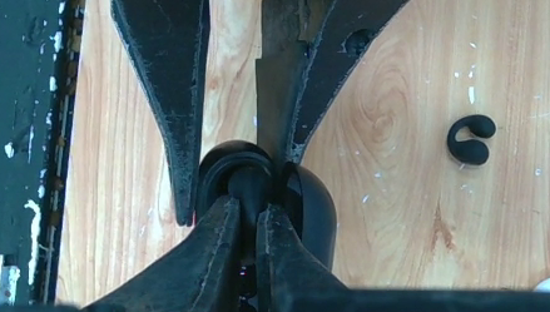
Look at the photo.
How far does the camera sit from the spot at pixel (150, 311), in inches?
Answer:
Around 3.0 in.
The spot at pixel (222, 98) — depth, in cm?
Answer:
Its depth is about 28.7 cm.
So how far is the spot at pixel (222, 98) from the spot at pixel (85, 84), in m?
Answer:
The distance is about 0.074 m.
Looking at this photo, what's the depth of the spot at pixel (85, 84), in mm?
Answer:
287 mm or so.
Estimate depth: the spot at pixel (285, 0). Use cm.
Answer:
About 15.7 cm from the camera.
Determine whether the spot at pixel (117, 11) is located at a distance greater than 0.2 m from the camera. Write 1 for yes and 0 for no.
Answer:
0
